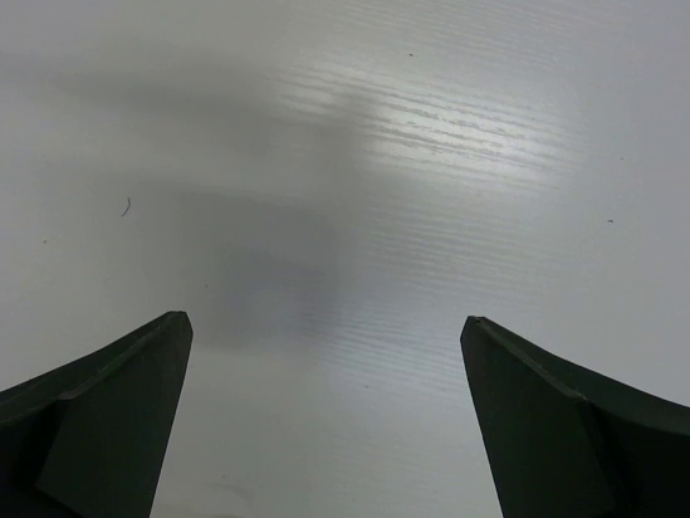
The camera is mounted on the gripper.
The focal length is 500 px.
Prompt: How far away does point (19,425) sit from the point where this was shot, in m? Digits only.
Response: 0.068

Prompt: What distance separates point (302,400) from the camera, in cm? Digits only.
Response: 28.3

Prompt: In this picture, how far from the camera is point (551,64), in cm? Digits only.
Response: 23.3

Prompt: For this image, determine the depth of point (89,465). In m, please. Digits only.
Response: 0.087

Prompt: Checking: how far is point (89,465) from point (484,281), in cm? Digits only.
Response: 21.4

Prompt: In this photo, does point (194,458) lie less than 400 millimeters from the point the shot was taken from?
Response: Yes

